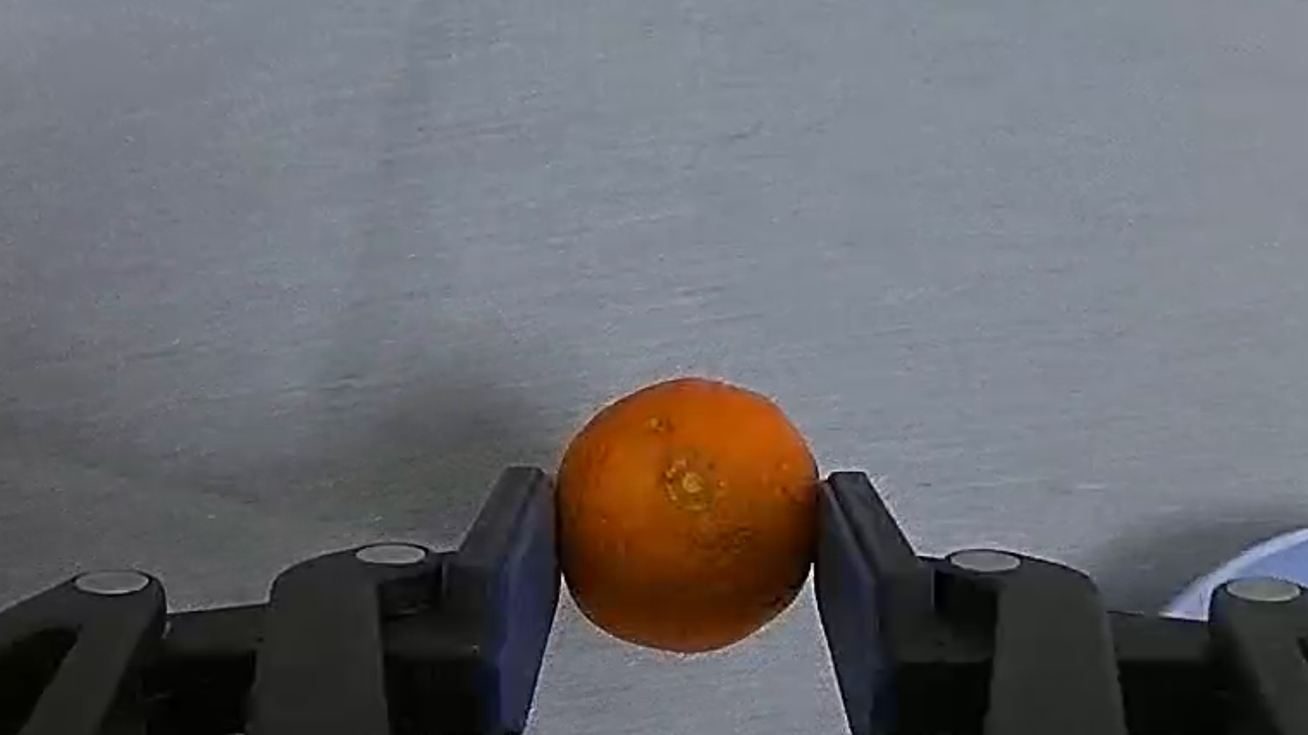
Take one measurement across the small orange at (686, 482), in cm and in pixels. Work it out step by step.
Real size: about 3.3 cm
Edge pixels: (686, 377), (686, 651)
Size in the image = 651 - 377 = 274 px
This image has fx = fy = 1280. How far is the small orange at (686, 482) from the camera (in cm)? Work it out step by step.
Distance from the camera = focal length * real size / size in the image = 1280 * 3.3 / 274 = 15.4 cm
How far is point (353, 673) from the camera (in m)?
0.083
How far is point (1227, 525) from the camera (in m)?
0.264
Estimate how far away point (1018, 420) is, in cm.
26.5
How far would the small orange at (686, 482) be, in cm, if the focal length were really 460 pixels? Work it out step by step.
Distance from the camera = focal length * real size / size in the image = 460 * 3.3 / 274 = 5.5 cm
